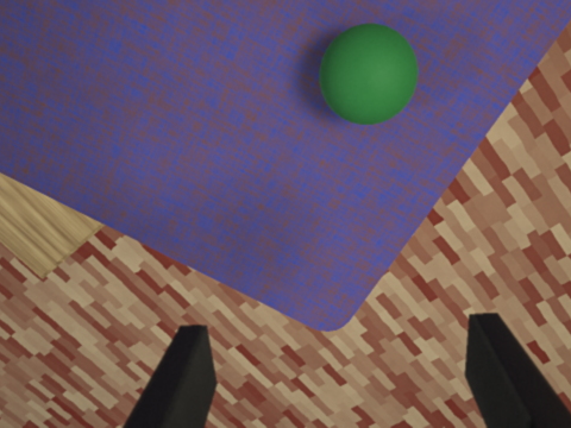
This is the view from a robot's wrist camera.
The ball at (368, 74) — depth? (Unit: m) 0.178
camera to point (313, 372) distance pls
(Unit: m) 1.071
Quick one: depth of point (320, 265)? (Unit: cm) 26.4
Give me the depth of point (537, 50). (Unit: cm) 20.5
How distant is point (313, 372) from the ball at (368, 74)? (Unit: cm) 99.2
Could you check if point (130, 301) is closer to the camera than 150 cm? yes
